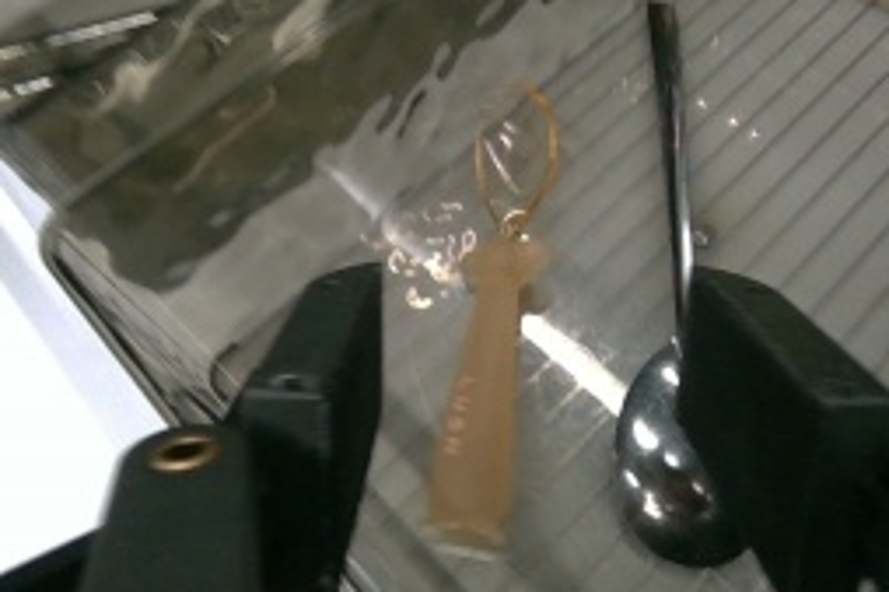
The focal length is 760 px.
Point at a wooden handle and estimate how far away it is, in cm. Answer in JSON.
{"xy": [470, 485], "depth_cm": 18.9}
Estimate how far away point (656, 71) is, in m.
0.247
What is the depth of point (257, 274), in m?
0.229
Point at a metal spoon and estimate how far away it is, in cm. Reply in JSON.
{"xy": [673, 513], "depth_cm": 17.1}
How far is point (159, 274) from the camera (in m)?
0.188
